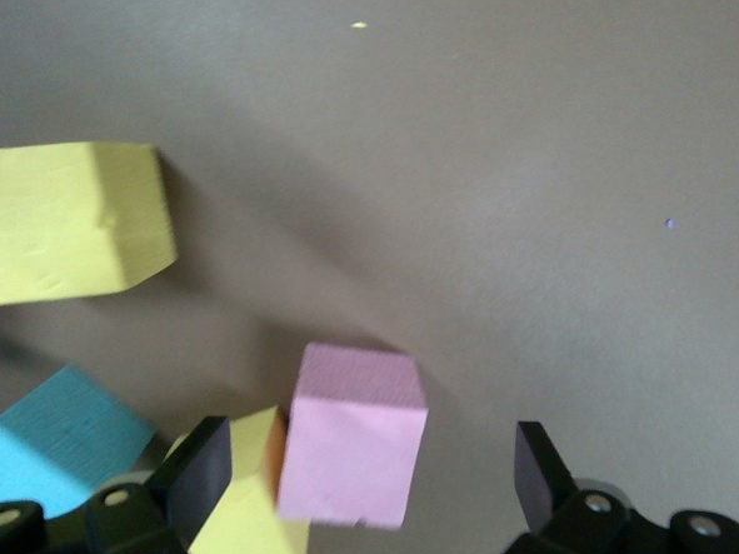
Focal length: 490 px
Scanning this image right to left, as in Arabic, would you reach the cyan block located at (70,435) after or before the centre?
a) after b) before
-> a
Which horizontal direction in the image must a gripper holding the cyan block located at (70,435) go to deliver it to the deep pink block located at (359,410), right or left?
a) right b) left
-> a
